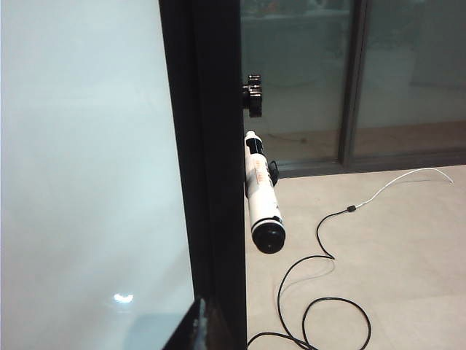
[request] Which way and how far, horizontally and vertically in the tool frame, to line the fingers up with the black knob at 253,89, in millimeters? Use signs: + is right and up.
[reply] 15, 30
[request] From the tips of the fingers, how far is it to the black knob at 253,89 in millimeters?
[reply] 109
